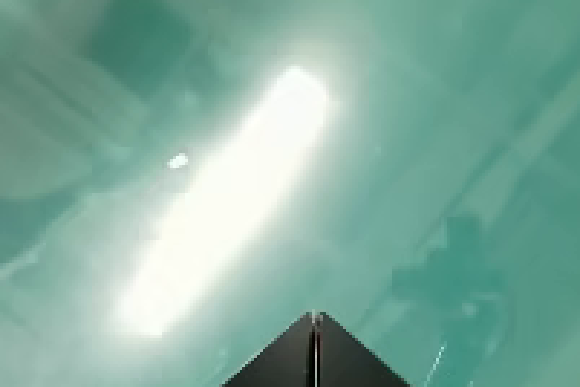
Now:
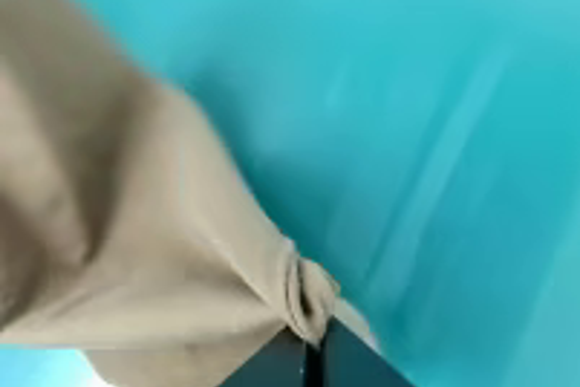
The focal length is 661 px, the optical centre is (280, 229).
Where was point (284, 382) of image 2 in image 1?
on the gripper
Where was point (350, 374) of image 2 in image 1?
on the gripper
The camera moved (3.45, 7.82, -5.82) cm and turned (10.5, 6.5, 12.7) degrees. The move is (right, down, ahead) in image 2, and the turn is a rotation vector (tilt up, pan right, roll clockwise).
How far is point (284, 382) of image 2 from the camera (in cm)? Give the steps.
In image 1: it moves with the camera, so can't triangulate
Depth ≈ 12.4 cm
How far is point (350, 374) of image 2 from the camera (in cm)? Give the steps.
In image 1: it moves with the camera, so can't triangulate
Depth ≈ 13.1 cm
